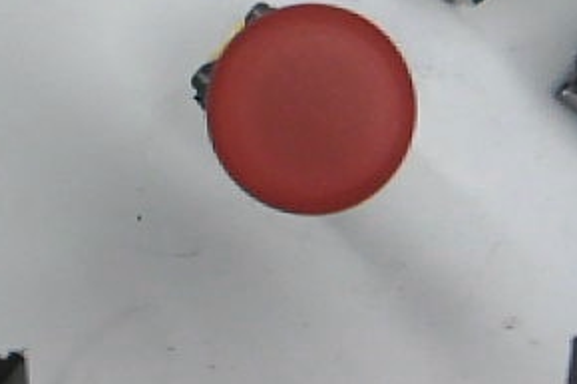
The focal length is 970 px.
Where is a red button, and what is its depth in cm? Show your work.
Location: (309, 102)
Edge pixels: (311, 4), (311, 213)
Size in the image = 213 - 4 = 209 px
Real size ≈ 3.7 cm
Depth = focal length * real size / size in the image = 970 * 3.7 / 209 = 17.2 cm
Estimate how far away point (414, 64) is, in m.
0.250
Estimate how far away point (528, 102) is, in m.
0.253
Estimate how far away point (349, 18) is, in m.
0.175
